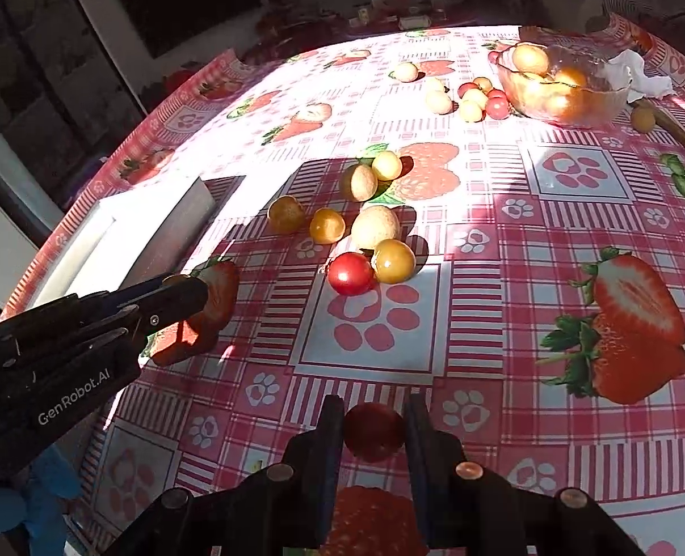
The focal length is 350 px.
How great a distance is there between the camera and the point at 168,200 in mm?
306

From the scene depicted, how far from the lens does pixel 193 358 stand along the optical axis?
19.1 centimetres

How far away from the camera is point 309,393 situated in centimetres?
15.4

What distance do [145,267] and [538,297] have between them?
0.25 m

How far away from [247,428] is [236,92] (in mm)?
607

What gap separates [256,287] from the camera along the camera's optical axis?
0.21 m

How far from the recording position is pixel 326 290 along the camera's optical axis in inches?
7.51

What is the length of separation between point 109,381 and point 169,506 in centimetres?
5.2

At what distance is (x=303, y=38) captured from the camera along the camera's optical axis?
2.80 m

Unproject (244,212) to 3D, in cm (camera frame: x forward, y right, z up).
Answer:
(26.8, -7.8, 5.3)

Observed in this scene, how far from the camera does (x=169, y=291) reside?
15.6 centimetres

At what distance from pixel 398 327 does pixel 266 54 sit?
10.943 ft

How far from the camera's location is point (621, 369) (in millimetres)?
112

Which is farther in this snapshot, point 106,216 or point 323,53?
point 323,53

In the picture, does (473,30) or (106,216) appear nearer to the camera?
(106,216)

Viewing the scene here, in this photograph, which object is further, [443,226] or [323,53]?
[323,53]

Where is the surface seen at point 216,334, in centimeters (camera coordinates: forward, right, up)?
(19.7, -7.5, -3.2)
